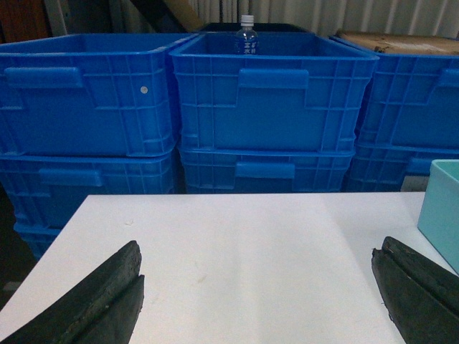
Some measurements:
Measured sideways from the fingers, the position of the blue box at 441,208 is 24.8 cm right.
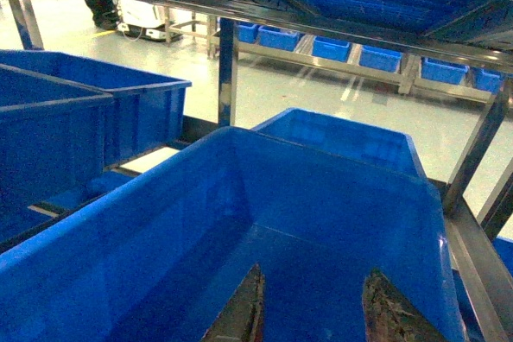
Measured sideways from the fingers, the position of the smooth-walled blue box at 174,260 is 16.2 cm left.
